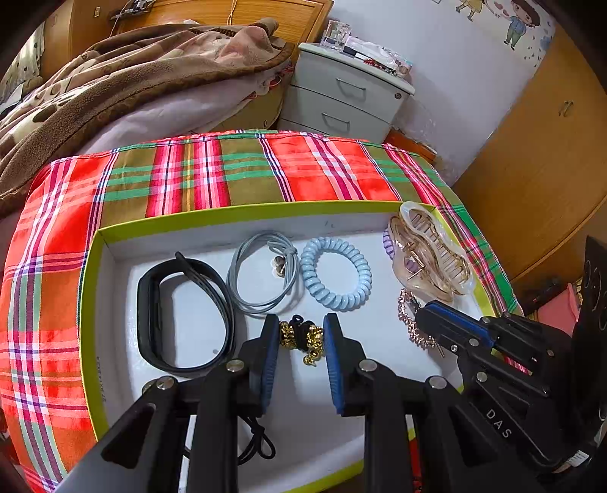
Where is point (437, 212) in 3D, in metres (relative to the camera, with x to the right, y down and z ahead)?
(0.134, -0.047, 0.196)

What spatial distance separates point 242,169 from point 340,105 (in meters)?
0.671

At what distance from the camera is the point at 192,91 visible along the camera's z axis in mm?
321

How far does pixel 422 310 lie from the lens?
14.2 cm

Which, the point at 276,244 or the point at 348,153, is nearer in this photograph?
the point at 276,244

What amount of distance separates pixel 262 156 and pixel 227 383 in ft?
0.646

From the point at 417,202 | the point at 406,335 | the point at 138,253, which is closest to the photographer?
the point at 138,253

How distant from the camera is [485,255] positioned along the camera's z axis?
245 millimetres

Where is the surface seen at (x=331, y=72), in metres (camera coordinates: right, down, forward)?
(0.101, -0.601, 0.563)

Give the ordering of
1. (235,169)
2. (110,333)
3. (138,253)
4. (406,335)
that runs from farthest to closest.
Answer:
(235,169), (406,335), (138,253), (110,333)

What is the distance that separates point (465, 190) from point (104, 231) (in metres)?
1.425

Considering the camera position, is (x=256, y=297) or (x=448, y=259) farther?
(x=448, y=259)

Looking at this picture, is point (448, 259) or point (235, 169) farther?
point (235, 169)

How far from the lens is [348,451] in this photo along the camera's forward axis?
99mm

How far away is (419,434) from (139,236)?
0.531 ft

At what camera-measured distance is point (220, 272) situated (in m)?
0.137

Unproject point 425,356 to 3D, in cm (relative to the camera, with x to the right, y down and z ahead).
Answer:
(9.4, 7.2, 14.6)

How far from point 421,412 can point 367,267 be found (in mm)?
116

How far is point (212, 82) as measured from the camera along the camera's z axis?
1.134 feet

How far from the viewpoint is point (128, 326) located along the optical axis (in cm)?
10.3

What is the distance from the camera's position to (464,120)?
0.835 meters

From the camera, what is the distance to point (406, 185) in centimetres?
26.1

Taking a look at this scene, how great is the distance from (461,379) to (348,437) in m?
0.115
